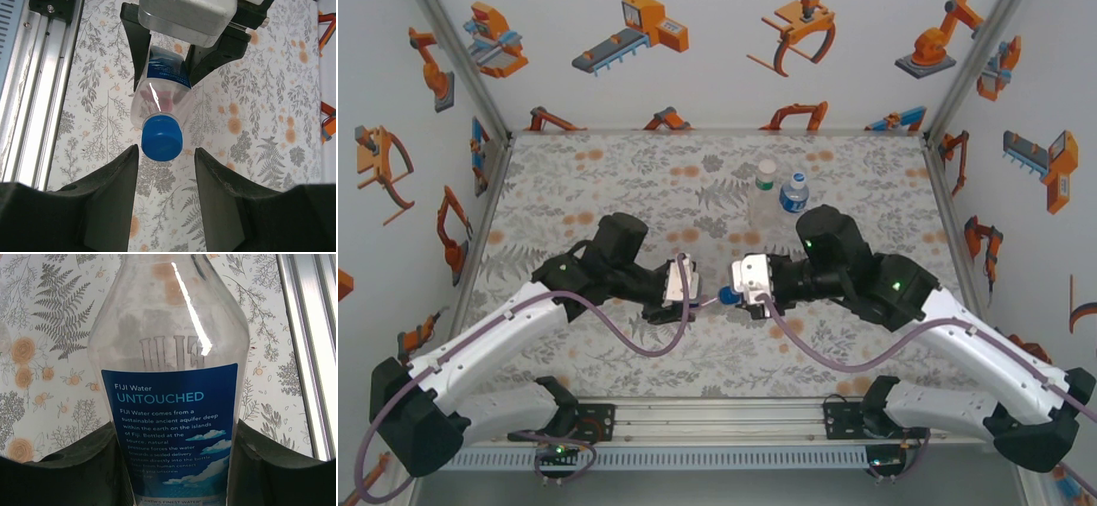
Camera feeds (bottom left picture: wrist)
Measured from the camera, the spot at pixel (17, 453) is 36.1 cm away.
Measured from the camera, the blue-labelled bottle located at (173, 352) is 7.2 cm away.
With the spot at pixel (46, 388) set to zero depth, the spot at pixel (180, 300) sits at -29.2 cm.
